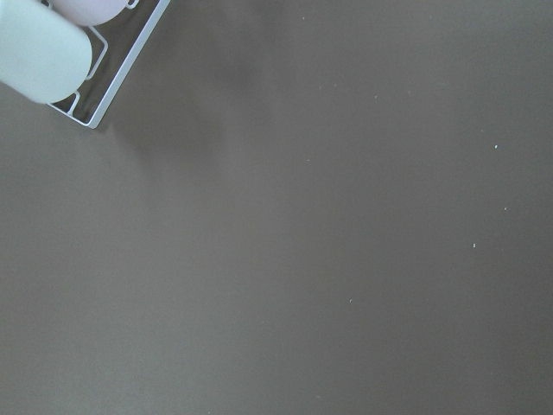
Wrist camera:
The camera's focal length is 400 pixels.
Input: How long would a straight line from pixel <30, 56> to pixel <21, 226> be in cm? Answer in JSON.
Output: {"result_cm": 20.9}
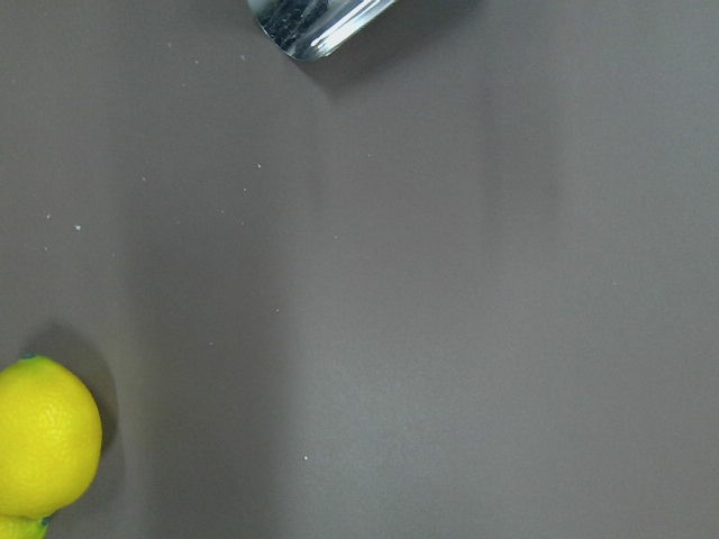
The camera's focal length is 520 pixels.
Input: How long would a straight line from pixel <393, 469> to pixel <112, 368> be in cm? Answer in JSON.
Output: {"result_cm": 18.8}
